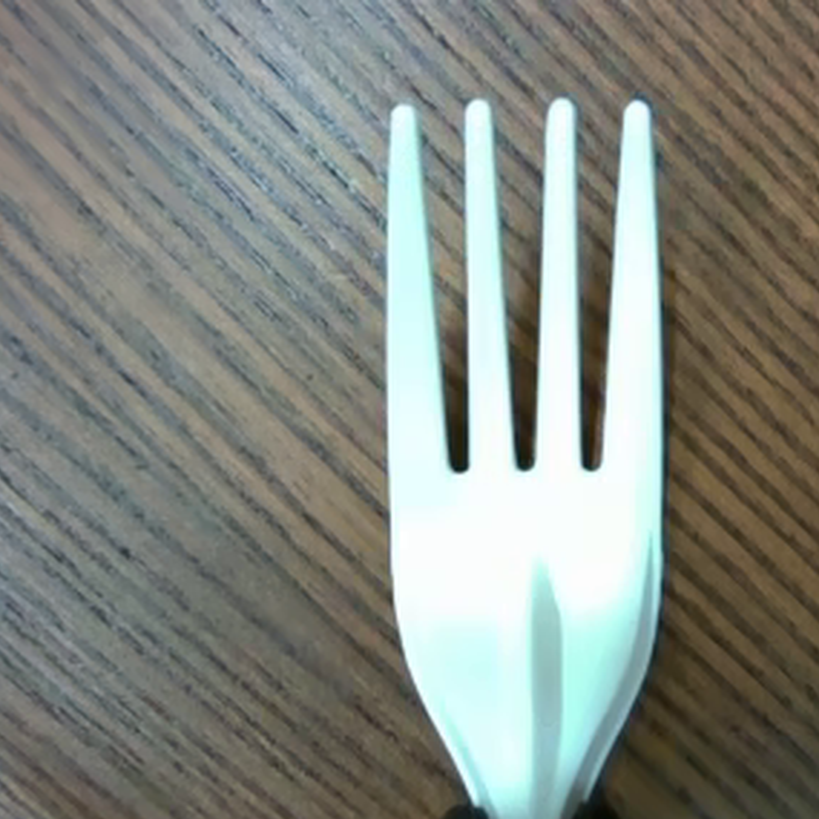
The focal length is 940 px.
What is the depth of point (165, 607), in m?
0.097
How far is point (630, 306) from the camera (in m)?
0.092
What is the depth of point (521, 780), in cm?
9.4
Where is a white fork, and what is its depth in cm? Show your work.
Position in the image: (527, 547)
Endpoints: (392, 567), (662, 567)
Span in the image = 662 - 392 = 270 px
True span: about 2.7 cm
Depth = focal length * true span / span in the image = 940 * 2.7 / 270 = 9.4 cm
